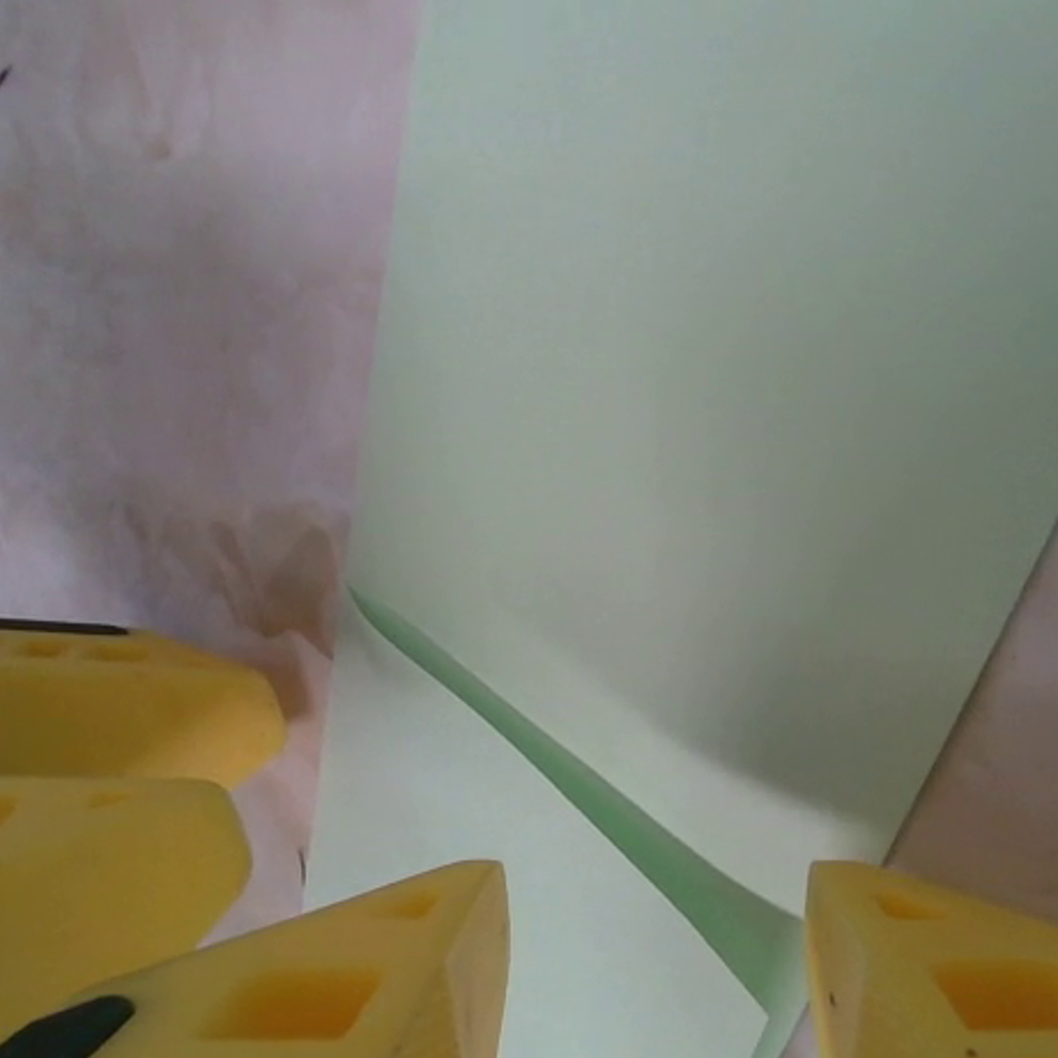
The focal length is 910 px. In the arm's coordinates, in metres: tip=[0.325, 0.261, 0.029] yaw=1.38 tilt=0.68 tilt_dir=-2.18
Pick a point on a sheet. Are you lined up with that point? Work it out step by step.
Sheet: pixel (790, 392)
Where the gripper would land if lowered vertically: (756, 830)
Error right in the picture ≈ 0.004 m
Error up in the picture ≈ 0.052 m
Picture right, in the arm's axes = (cos(yaw), sin(yaw)) = (cos(1.38), sin(1.38)) = (0.190, 0.982)
Picture up, in the arm's axes = (-sin(yaw), cos(yaw)) = (-0.982, 0.190)
Move = error right × picture right + error up × picture up = 0.004 × (0.190, 0.982) + 0.052 × (-0.982, 0.190) = (-0.050, 0.014) m
Target = tip + move = (0.325, 0.261) + (-0.050, 0.014) = (0.275, 0.275) m
Distance to move = √((-0.050)² + 0.014²) = 0.052 m
Lined up (within 0.02 m)? 0.052 ≥ 0.02, so no
